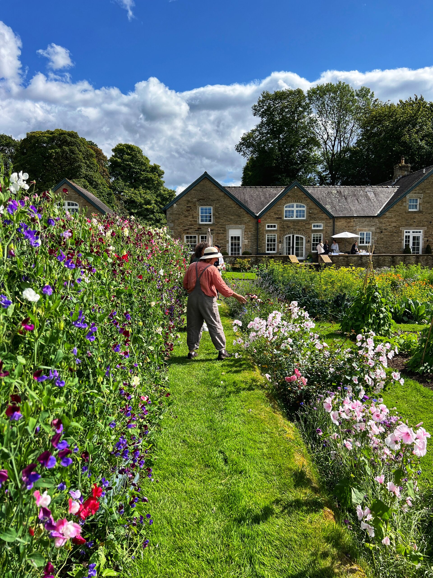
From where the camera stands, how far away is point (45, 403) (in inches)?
49.5

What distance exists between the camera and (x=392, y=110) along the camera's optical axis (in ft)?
130

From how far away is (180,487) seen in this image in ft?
9.34

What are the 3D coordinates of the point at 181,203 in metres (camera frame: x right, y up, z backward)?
(-2.82, 6.84, -27.19)

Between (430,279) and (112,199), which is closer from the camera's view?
(430,279)

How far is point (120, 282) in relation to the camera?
291 cm

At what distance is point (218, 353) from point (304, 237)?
78.4ft

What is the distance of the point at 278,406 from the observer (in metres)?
4.38

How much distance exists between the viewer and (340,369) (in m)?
4.43

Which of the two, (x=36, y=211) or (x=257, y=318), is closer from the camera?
(x=36, y=211)

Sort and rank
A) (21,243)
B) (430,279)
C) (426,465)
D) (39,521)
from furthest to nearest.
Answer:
(430,279) > (426,465) > (21,243) > (39,521)

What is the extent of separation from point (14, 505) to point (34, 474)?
0.98 ft

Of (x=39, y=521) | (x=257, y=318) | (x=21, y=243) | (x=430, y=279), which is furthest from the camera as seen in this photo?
(x=430, y=279)

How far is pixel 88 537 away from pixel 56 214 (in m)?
1.98

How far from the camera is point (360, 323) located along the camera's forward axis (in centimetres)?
708

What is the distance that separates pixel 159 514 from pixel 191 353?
3437 millimetres

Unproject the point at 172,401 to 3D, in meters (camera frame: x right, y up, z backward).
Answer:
(-0.54, -1.38, -4.14)

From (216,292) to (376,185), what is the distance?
33952 millimetres

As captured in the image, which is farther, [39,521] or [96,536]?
[96,536]

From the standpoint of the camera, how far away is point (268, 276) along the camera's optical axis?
44.0 ft

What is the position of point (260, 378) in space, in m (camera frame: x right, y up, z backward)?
(0.66, -1.33, -5.04)

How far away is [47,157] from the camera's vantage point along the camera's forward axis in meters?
36.3

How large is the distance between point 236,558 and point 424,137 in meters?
47.1
